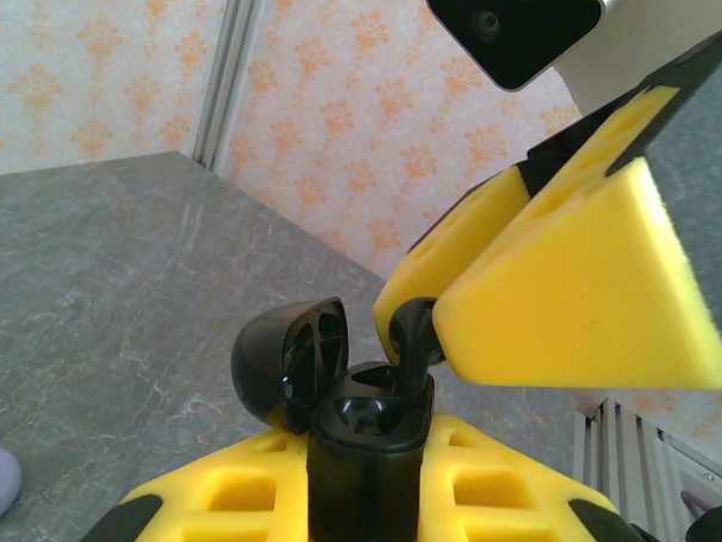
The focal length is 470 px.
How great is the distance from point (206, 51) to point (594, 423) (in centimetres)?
75.9

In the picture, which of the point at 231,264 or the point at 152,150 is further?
the point at 152,150

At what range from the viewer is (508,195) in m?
0.13

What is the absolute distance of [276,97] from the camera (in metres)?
0.72

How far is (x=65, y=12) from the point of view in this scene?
0.50m

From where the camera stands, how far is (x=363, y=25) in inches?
24.76

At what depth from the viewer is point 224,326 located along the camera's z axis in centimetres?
46.4

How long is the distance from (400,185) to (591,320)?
62.2 cm

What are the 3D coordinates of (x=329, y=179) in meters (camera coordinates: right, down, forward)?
(-0.049, -0.142, 0.724)

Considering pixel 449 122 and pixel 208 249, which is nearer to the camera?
pixel 208 249

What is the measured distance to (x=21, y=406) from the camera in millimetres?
320

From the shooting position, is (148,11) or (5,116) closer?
(5,116)

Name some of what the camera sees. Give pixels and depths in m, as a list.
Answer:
- small black charging case [365, 462]: 0.071 m

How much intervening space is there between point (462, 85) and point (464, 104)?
0.078 ft

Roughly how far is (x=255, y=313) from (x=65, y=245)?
8.02 inches

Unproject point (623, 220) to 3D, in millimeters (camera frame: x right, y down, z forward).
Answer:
(37, -7, 65)

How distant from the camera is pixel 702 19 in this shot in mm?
114

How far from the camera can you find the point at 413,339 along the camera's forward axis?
0.281 ft
